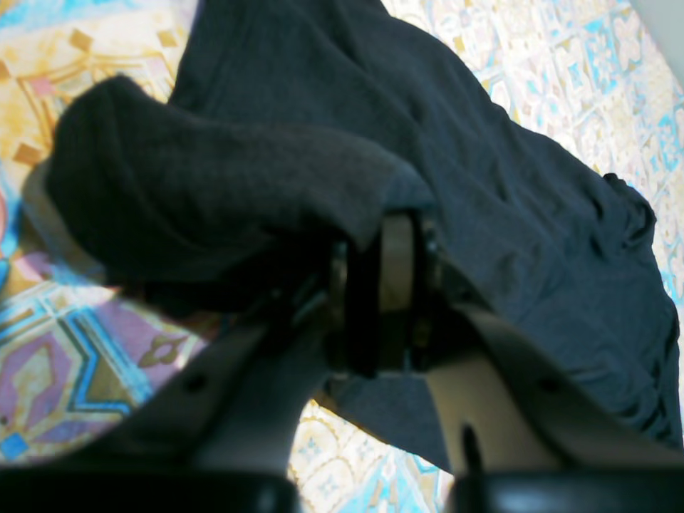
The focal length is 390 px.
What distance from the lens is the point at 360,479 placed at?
22.9cm

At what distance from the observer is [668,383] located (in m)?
0.47

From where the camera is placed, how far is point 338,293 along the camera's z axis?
0.10 m

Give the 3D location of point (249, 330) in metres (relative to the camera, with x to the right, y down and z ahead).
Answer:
(-0.019, 0.015, 0.083)

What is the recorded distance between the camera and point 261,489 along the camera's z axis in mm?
41

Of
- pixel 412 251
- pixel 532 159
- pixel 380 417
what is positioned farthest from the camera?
pixel 532 159

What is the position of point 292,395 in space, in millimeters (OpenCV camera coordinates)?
(-11, 32, 91)

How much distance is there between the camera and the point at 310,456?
0.21 metres

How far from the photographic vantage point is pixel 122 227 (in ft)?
0.43

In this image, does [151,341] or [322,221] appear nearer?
[322,221]

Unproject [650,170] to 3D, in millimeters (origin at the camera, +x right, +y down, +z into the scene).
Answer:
(453, -127, 524)

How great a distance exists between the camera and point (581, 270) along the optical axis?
1.202 feet

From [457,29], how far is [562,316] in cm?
26.9

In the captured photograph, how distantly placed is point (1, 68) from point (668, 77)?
820 mm

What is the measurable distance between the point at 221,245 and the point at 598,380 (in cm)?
41.7

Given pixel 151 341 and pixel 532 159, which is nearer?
pixel 151 341

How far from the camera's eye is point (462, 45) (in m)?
0.30

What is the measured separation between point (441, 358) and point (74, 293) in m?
0.15

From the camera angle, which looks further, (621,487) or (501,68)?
(501,68)

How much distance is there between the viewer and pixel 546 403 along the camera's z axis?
0.06m

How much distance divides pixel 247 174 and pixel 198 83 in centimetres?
11.0

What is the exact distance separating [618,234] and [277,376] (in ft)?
1.49

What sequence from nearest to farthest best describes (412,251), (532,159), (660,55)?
(412,251), (532,159), (660,55)
